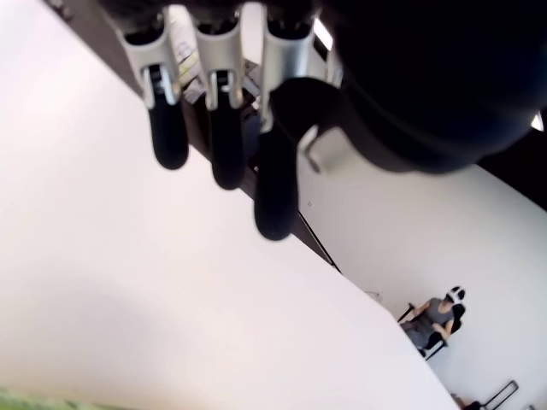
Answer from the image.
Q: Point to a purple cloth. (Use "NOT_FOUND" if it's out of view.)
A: NOT_FOUND
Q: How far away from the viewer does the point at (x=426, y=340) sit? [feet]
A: 8.9
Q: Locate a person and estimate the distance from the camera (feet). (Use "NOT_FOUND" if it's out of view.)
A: (x=435, y=314), 8.9 ft
